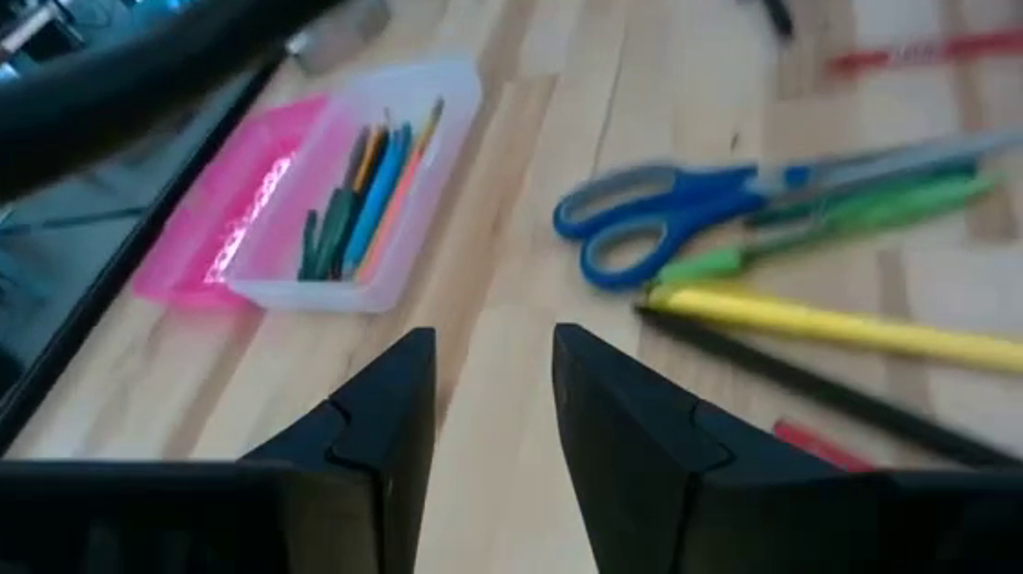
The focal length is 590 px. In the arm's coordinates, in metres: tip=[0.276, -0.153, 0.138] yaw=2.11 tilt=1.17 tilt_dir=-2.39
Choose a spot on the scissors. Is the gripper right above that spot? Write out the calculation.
Scissors: at (697, 197)
Spot straight below the gripper: below the image
Gap right in the image ~ 0.060 m
Gap up in the image ~ 0.159 m
Image right, in the arm's axes = (cos(yaw), sin(yaw)) = (cos(2.11), sin(2.11)) = (-0.513, 0.858)
Image up, in the arm's axes = (-sin(yaw), cos(yaw)) = (-0.858, -0.513)
Move = gap right * image right + gap up * image up = 0.060 * (-0.513, 0.858) + 0.159 * (-0.858, -0.513) = (-0.167, -0.030) m
Goal = tip + move = (0.276, -0.153) + (-0.167, -0.030) = (0.109, -0.183) m
Length of the move = sqrt((-0.167)**2 + (-0.030)**2) = 0.170 m
Lined up (within 0.02 m)? 0.170 >= 0.02, so no
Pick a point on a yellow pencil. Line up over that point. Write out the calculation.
Yellow pencil: at (708, 301)
Spot straight below the gripper: below the image
Gap right in the image ~ 0.047 m
Gap up in the image ~ 0.098 m
Image right, in the arm's axes = (cos(yaw), sin(yaw)) = (cos(2.11), sin(2.11)) = (-0.513, 0.858)
Image up, in the arm's axes = (-sin(yaw), cos(yaw)) = (-0.858, -0.513)
Move = gap right * image right + gap up * image up = 0.047 * (-0.513, 0.858) + 0.098 * (-0.858, -0.513) = (-0.108, -0.010) m
Goal = tip + move = (0.276, -0.153) + (-0.108, -0.010) = (0.168, -0.163) m
Length of the move = sqrt((-0.108)**2 + (-0.010)**2) = 0.108 m
Lined up before moving (within 0.02 m)? 0.108 >= 0.02, so no
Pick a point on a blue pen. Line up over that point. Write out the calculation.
Blue pen: at (396, 152)
Spot straight below the gripper: below the image
Gap right in the image ~ -0.117 m
Gap up in the image ~ 0.296 m
Image right, in the arm's axes = (cos(yaw), sin(yaw)) = (cos(2.11), sin(2.11)) = (-0.513, 0.858)
Image up, in the arm's axes = (-sin(yaw), cos(yaw)) = (-0.858, -0.513)
Move = gap right * image right + gap up * image up = -0.117 * (-0.513, 0.858) + 0.296 * (-0.858, -0.513) = (-0.194, -0.252) m
Goal = tip + move = (0.276, -0.153) + (-0.194, -0.252) = (0.082, -0.405) m
Length of the move = sqrt((-0.194)**2 + (-0.252)**2) = 0.318 m
Lined up before moving (within 0.02 m)? 0.318 >= 0.02, so no
